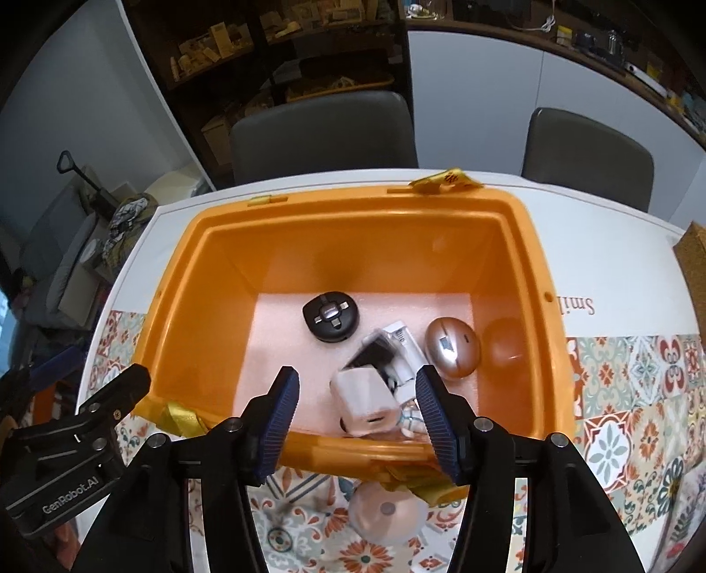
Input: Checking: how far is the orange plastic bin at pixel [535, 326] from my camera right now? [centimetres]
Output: 13.9 cm.
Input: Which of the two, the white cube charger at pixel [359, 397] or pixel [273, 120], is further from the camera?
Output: Pixel [273, 120].
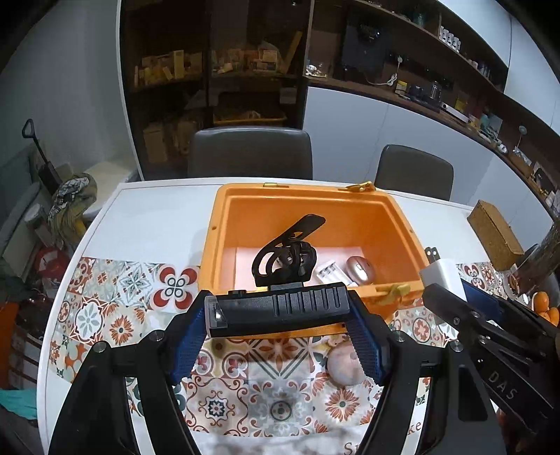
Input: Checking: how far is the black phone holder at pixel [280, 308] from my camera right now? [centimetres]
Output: 9.7 cm.
